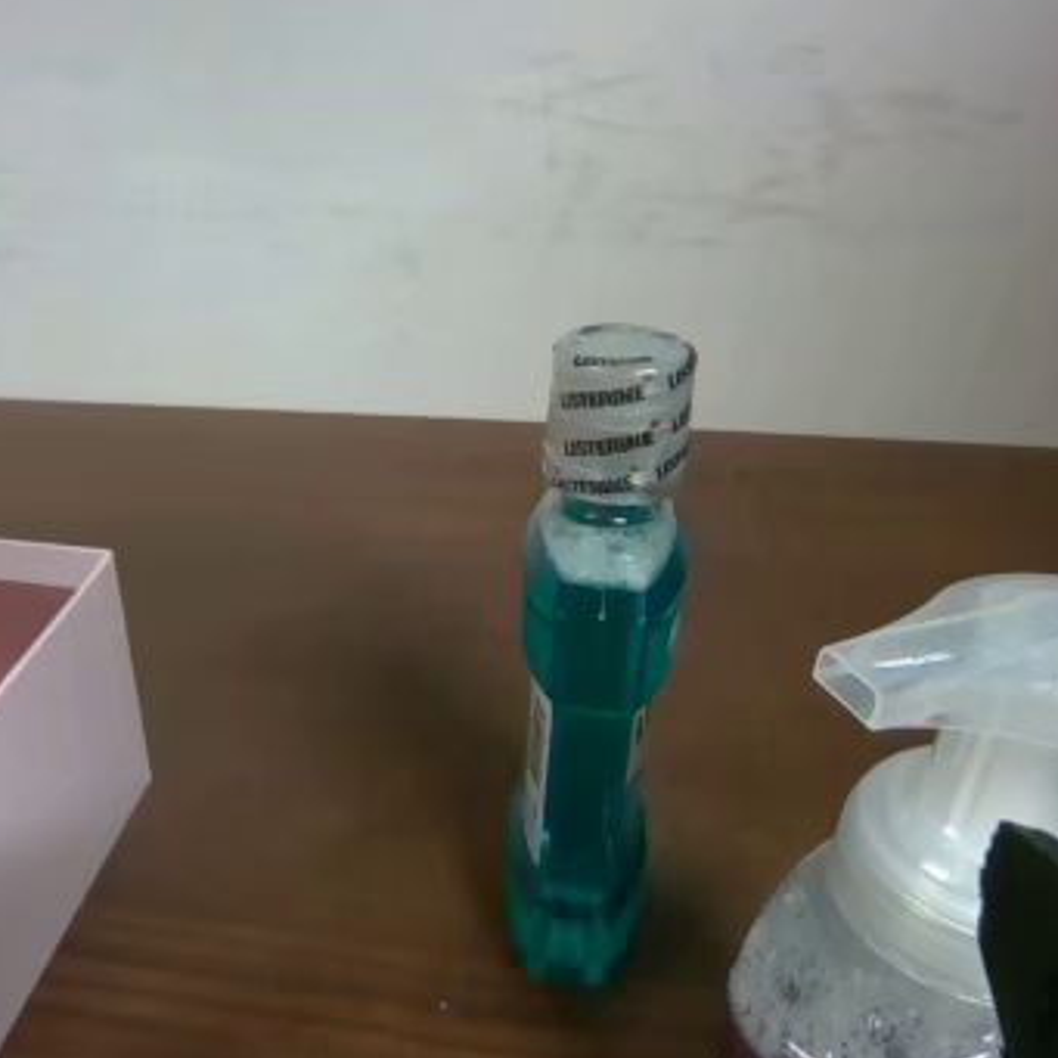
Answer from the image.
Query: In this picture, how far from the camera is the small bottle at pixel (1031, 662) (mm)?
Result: 139 mm.
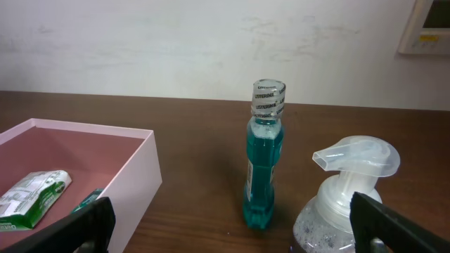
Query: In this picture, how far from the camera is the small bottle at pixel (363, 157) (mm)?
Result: 138 mm.
